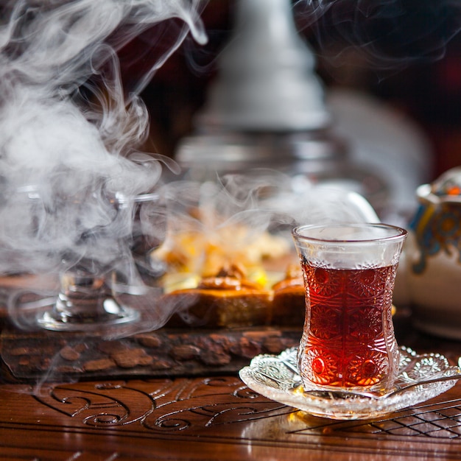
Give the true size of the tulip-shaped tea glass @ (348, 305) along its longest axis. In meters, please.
0.089 meters.

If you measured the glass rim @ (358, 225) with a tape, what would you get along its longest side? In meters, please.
0.063 meters.

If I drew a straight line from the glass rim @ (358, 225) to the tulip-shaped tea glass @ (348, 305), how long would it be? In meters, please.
0.053 meters.

